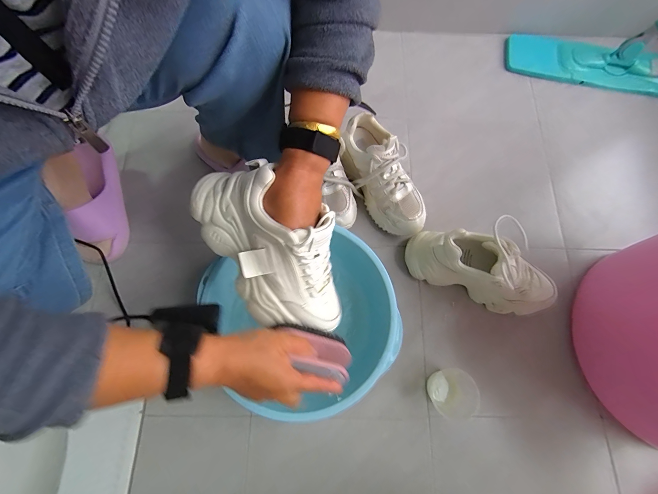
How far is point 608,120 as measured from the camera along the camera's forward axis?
63.8 cm

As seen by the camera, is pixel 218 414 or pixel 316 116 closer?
pixel 316 116

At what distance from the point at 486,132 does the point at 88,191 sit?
0.828 metres

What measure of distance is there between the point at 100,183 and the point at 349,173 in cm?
46.1

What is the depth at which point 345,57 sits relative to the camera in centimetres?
28.3

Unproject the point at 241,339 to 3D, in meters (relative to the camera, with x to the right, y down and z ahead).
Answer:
(-0.089, 0.094, 0.300)

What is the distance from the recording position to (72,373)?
215mm

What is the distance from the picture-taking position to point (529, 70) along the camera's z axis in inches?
27.95

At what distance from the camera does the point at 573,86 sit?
0.679m

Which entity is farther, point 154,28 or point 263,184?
point 263,184

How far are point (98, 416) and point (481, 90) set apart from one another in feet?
3.344

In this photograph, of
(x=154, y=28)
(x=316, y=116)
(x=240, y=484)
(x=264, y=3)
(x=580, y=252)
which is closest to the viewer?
(x=154, y=28)

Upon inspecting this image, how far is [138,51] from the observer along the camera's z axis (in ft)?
0.691

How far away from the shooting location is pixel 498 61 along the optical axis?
0.717 m

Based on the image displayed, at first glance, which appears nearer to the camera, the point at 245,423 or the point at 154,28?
the point at 154,28

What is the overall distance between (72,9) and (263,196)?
0.657ft

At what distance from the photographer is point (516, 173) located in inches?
25.20

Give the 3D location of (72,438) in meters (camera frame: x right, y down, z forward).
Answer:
(-0.408, 0.305, 0.469)

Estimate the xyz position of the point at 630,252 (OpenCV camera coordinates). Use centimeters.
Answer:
(58.8, 1.0, 57.6)

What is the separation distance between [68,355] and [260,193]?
21.2 cm

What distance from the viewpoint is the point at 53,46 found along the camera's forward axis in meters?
0.182

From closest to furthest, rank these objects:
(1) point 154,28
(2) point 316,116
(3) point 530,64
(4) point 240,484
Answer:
(1) point 154,28
(2) point 316,116
(4) point 240,484
(3) point 530,64

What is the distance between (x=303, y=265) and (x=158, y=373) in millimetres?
171
